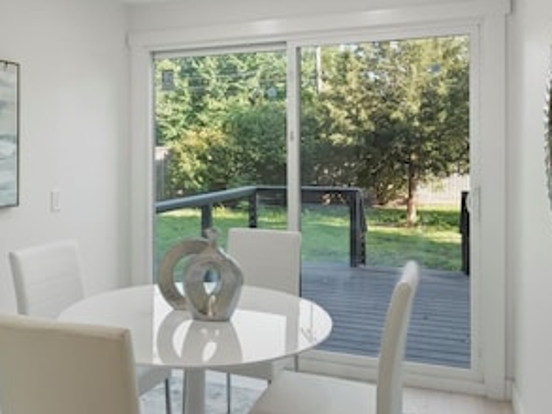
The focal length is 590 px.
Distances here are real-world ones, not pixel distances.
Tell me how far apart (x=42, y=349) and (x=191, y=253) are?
37.2 inches

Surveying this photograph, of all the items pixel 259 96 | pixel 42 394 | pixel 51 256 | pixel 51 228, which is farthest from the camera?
pixel 259 96

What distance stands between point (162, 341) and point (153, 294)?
0.65 m

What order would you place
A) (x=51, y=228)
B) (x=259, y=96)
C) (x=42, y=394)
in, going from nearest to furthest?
(x=42, y=394), (x=51, y=228), (x=259, y=96)

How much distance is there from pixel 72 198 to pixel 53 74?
0.76 meters

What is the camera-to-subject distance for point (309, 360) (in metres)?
3.80

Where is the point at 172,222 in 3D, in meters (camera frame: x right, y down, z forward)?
(-0.75, 0.11, 4.21)

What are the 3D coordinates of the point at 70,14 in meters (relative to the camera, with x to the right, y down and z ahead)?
(-1.24, -1.17, 3.38)

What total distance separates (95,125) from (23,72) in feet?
2.42

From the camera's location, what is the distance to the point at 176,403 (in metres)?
3.27

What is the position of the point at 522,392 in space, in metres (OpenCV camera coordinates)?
(1.20, 0.90, 3.11)

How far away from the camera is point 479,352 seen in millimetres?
3585

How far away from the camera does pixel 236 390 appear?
3.52 metres

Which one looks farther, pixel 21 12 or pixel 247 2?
pixel 247 2

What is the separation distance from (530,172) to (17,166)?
2.50 meters

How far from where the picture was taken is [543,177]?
7.83 ft

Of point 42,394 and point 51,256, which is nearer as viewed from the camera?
point 42,394

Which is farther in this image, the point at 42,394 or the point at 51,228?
the point at 51,228

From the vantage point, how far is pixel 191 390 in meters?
2.37

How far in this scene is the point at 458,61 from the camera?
350 centimetres

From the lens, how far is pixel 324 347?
3.79 metres

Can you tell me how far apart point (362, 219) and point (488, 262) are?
75cm

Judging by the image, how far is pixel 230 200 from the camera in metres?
4.05
